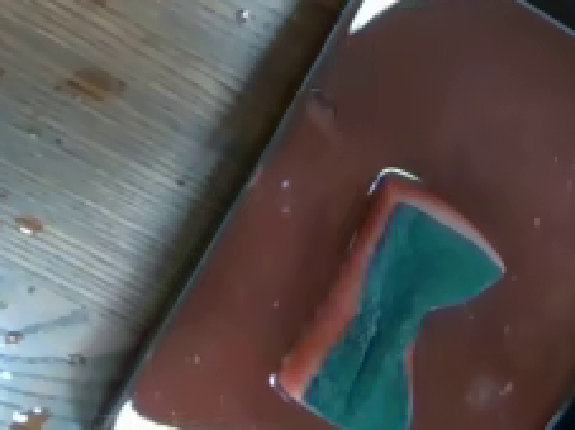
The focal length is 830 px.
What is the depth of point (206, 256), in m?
0.317
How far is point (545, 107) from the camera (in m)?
0.314
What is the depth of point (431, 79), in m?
0.308
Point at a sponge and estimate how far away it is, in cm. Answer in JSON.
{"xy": [421, 266], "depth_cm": 32.0}
